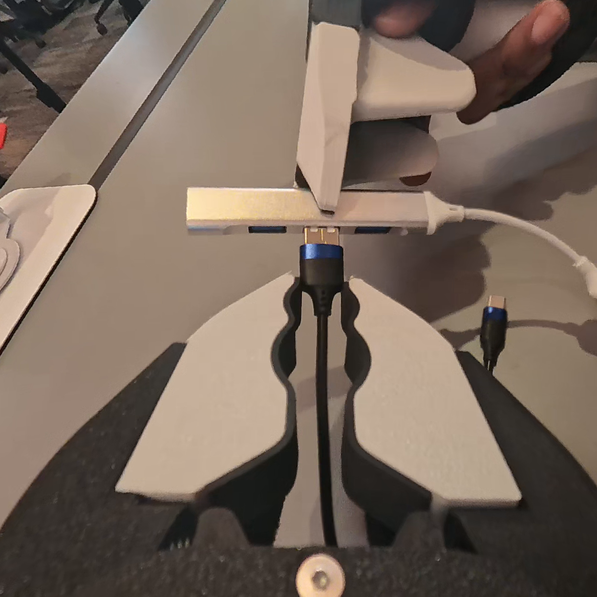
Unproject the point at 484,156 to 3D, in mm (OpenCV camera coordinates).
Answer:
(117, -88, 240)

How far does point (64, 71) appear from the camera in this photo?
10.037 feet

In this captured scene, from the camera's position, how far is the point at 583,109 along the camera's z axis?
22.8 cm

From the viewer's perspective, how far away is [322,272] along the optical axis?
130 mm

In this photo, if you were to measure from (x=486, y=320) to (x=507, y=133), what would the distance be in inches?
5.80

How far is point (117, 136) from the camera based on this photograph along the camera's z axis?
44.8 centimetres

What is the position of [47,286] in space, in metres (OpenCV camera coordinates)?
(-0.211, -0.009, 0.352)

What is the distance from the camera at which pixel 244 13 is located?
19.04 inches

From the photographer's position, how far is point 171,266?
30.3cm

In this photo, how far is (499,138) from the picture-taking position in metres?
0.242

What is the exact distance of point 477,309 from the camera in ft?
0.634

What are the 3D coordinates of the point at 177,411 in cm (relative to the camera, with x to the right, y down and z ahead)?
(-2.3, 2.2, 7.8)

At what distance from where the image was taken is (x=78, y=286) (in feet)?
1.104
